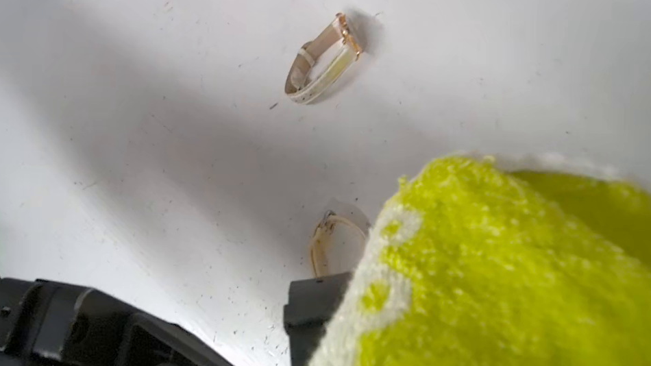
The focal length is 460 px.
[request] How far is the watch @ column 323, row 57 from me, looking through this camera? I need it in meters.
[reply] Looks like 0.38 m.
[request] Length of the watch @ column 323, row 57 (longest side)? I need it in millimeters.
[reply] Roughly 70 mm at its longest.
